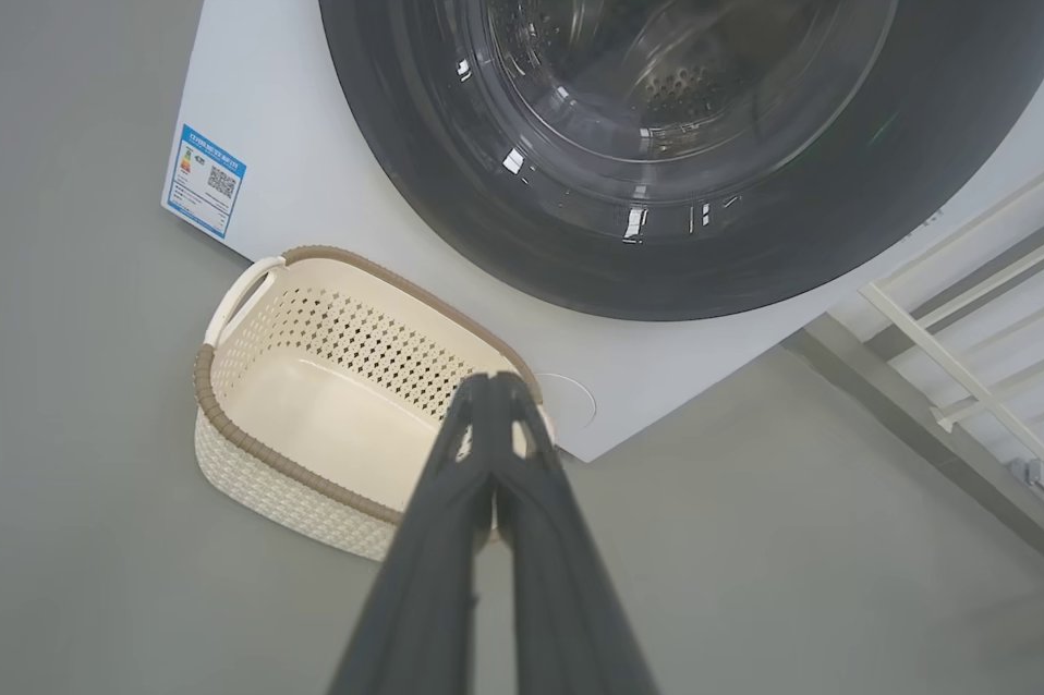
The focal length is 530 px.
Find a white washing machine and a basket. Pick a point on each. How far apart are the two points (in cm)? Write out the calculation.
White washing machine: pixel (626, 117), depth ≈ 43.5 cm
Basket: pixel (330, 367), depth ≈ 56.0 cm
Gap in the image plane ≈ 36.1 cm
Depth gap = 56.0 - 43.5 = 12.5 cm
Total distance = sqrt(gap in the image plane^2 + depth gap^2) = sqrt(36.1^2 + 12.5^2) = 38.2 cm
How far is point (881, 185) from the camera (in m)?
0.36
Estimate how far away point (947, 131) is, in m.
0.33
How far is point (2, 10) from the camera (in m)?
0.57
